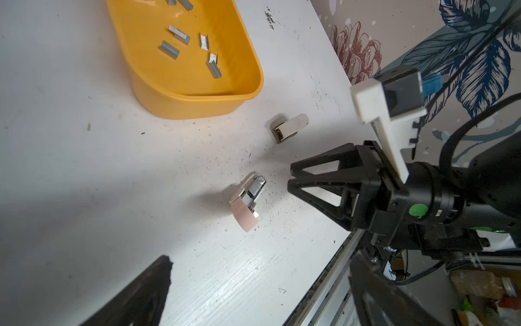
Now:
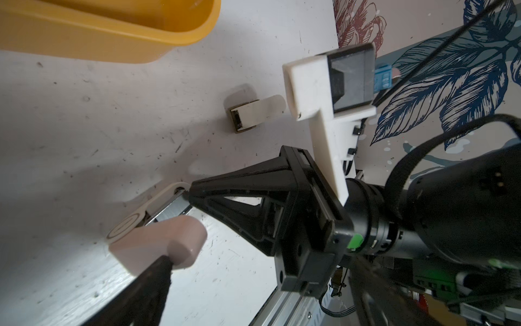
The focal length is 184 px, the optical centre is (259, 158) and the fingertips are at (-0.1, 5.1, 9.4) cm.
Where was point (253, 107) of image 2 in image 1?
[288, 124]
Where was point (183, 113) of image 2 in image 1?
[249, 135]
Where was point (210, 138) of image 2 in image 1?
[265, 148]
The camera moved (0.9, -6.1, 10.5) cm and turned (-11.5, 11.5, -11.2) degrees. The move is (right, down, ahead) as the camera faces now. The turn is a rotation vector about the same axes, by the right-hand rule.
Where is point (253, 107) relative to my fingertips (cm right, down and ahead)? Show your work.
Same point in image 1: (288, 124)
Lens distortion: small
With the camera's turn undone = (288, 124) rotated by (11.5, -11.5, 11.2) degrees = (262, 88)
Shift in y = 88 - 107 = -19 px
Pixels from centre = 88 - 158 = -70 px
Depth = (focal length * move down - pixels from centre * move ahead) / shift = (184 * (-6.1) - (-70) * 10.5) / (-19) = (-1122.4 - (-735)) / (-19) = -387.4 / (-19) = 20.4 cm
Right of the camera ≈ -0.6 cm
Down from the camera ≈ -5.3 cm
Offset = (right, down, depth) - fingertips = (-0.6, -5.3, 20.4) - (-0.1, 5.1, 9.4) = (-0.5, -10.4, 11.0) cm
Would closing now pinch that exact spot? no
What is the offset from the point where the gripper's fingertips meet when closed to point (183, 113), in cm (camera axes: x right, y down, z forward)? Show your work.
Same point in image 1: (249, 135)
Lens distortion: small
With the camera's turn undone = (249, 135) rotated by (11.5, -11.5, 11.2) degrees = (219, 89)
Shift in x = 219 - 183 = 36 px
Pixels from centre = 219 - 259 = -40 px
Depth = (focal length * move right - pixels from centre * move ahead) / shift = (184 * 0.9 - (-40) * 10.5) / 36 = (165.6 - (-420)) / 36 = 585.6 / 36 = 16.3 cm
Right of the camera ≈ -6.7 cm
Down from the camera ≈ -3.8 cm
Offset = (right, down, depth) - fingertips = (-6.7, -3.8, 16.3) - (-0.1, 5.1, 9.4) = (-6.6, -8.9, 6.9) cm
Would closing now pinch that exact spot? no
